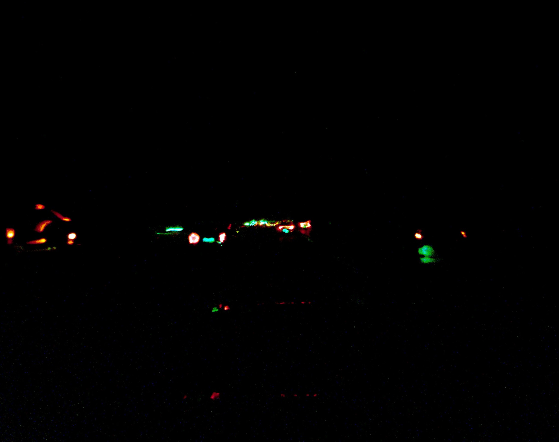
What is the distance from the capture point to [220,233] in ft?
27.9

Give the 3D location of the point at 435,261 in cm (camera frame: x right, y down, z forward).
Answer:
(343, 91, 470)

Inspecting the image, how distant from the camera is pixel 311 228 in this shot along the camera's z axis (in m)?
37.9

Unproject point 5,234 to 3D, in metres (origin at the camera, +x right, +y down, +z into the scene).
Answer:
(-6.80, 0.36, 5.13)

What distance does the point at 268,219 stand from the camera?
6117 centimetres

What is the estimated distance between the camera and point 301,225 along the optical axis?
38.1m

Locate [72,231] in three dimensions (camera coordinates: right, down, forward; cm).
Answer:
(-674, 37, 669)

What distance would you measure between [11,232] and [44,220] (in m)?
0.85

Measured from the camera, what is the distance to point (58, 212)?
637 cm

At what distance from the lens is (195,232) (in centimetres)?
821

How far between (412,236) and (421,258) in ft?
2.41

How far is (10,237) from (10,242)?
0.13 metres

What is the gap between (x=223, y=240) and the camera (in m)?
8.35

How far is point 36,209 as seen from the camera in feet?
19.1

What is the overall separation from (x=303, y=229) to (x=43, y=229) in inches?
1329

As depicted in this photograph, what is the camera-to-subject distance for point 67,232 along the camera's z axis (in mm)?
6520
